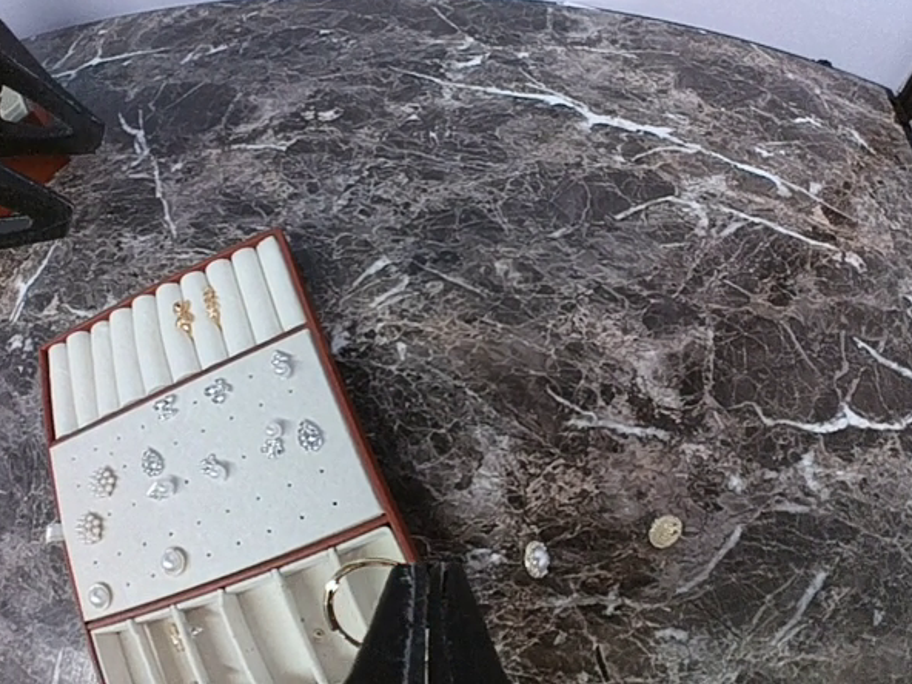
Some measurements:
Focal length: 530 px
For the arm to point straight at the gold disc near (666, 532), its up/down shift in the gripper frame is 7.6 cm down.
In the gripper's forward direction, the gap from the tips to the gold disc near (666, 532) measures 7.3 cm.
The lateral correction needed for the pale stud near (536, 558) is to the right.
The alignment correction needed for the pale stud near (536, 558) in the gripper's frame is 4.4 cm to the right and 8.2 cm down.
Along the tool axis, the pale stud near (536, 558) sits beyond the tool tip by 7.0 cm.
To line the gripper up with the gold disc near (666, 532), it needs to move 10.0 cm to the right.
